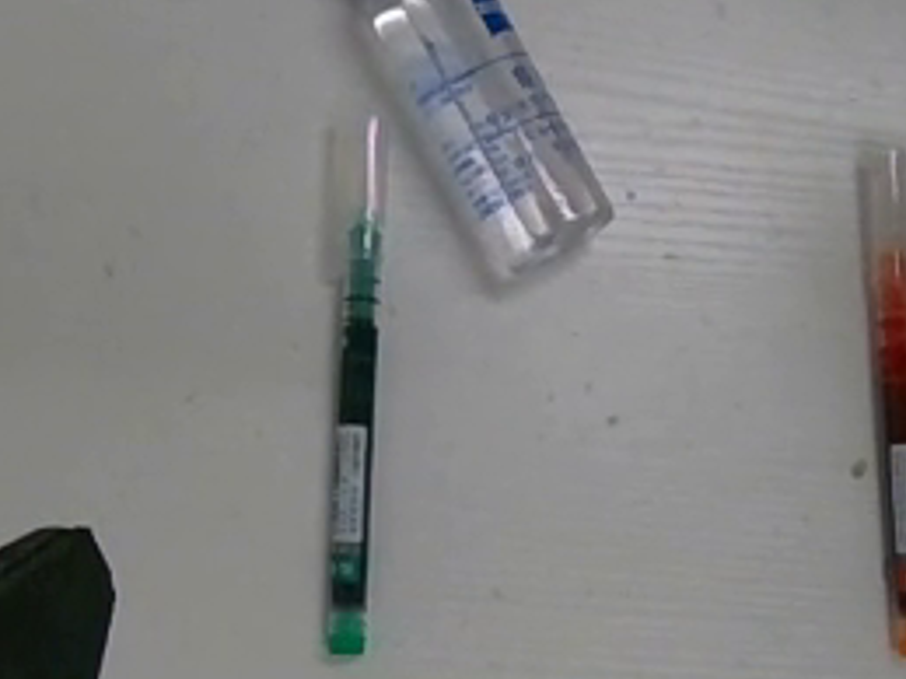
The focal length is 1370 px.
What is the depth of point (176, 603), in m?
0.343
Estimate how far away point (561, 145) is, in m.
0.349
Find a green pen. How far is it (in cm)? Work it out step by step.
Location: (365, 211)
Edges: (345, 656), (367, 125)
Size in the image = sqrt((367 - 345)**2 + (656 - 125)**2) = 531 px
Physical size ~ 13.9 cm
Depth = focal length * physical size / size in the image = 1370 * 13.9 / 531 = 35.9 cm
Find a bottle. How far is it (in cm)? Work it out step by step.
Location: (480, 117)
Edges: (385, 72), (501, 9)
Size in the image = sqrt((501 - 385)**2 + (72 - 9)**2) = 132 px
Physical size ~ 3.5 cm
Depth = focal length * physical size / size in the image = 1370 * 3.5 / 132 = 36.3 cm
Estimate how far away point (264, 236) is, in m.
0.357
